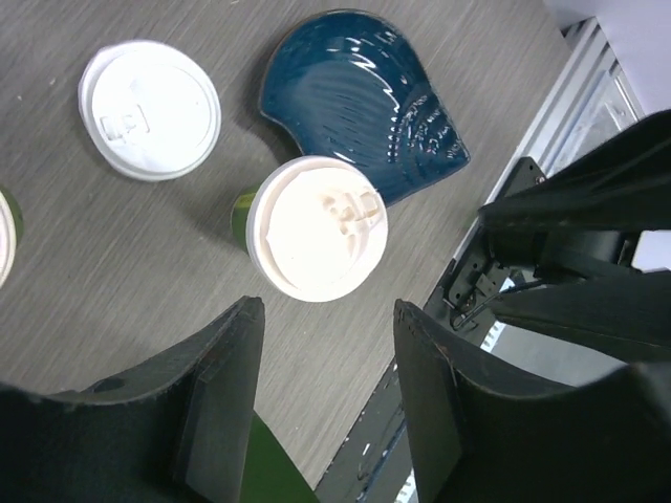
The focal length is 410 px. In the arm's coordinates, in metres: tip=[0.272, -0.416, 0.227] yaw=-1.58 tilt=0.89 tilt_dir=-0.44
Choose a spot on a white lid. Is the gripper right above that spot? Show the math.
White lid: at (7, 231)
Spot straight below the gripper: (210, 255)
Offset right in the image ≈ -0.106 m
Offset up in the image ≈ 0.026 m
Image right, in the arm's axes = (cos(yaw), sin(yaw)) = (cos(-1.58), sin(-1.58)) = (-0.009, -1.000)
Image up, in the arm's axes = (-sin(yaw), cos(yaw)) = (1.000, -0.009)
Move = offset right × image right + offset up × image up = -0.106 × (-0.009, -1.000) + 0.026 × (1.000, -0.009) = (0.027, 0.106) m
Goal = tip + move = (0.272, -0.416) + (0.027, 0.106) = (0.299, -0.310) m
Distance to move = √(0.027² + 0.106²) = 0.109 m
Lined up (within 0.02 m)? 0.109 ≥ 0.02, so no
